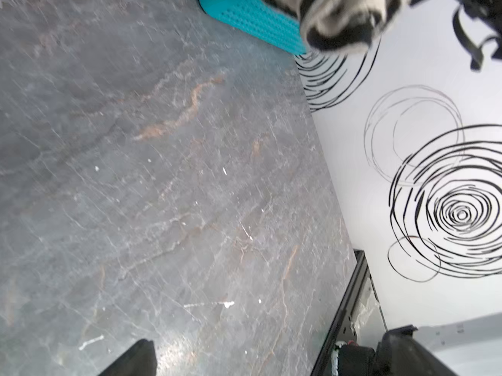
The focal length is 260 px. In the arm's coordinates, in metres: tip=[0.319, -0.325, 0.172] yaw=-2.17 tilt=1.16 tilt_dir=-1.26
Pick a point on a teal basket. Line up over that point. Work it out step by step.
Teal basket: at (231, 3)
Where the gripper would land: (91, 325)
Error right in the picture ≈ 0.062 m
Error up in the picture ≈ 0.340 m
Picture right, in the arm's axes = (cos(yaw), sin(yaw)) = (cos(-2.17), sin(-2.17)) = (-0.564, -0.826)
Picture up, in the arm's axes = (-sin(yaw), cos(yaw)) = (0.826, -0.564)
Move = error right × picture right + error up × picture up = 0.062 × (-0.564, -0.826) + 0.340 × (0.826, -0.564) = (0.246, -0.243) m
New position = tip + move = (0.319, -0.325) + (0.246, -0.243) = (0.565, -0.568) m
Distance to move = √(0.246² + (-0.243)²) = 0.346 m
Lined up before the move (within 0.02 m)? 0.346 ≥ 0.02, so no
